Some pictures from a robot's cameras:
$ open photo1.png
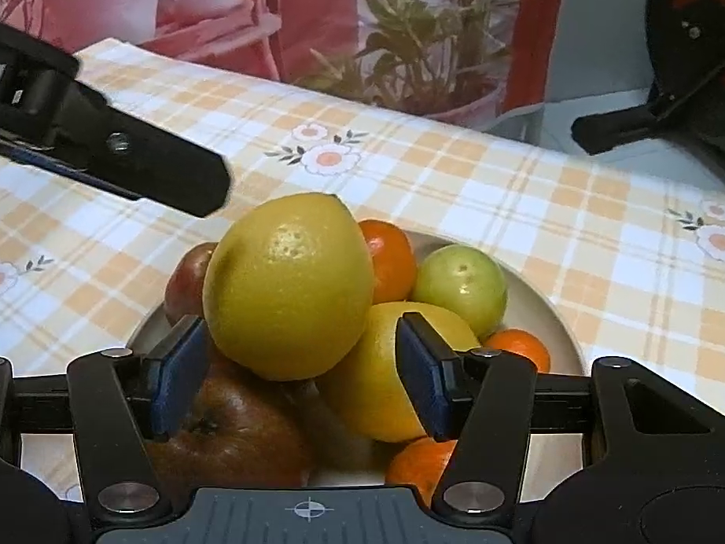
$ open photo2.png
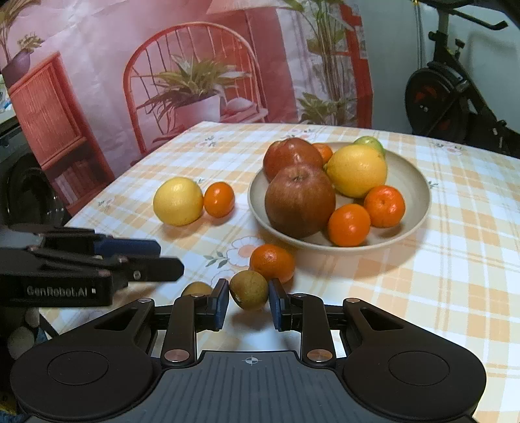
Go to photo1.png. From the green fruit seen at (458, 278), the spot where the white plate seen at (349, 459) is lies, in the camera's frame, 0.05 meters left, 0.07 meters down and 0.02 meters back.
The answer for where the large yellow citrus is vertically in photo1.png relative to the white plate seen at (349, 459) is up.
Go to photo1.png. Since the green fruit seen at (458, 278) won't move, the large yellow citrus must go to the right in the image to meet it.
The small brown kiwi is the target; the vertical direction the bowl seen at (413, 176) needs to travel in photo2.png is down.
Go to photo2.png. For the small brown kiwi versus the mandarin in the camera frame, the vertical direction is down.
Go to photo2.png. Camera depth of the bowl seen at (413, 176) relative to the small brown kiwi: farther.
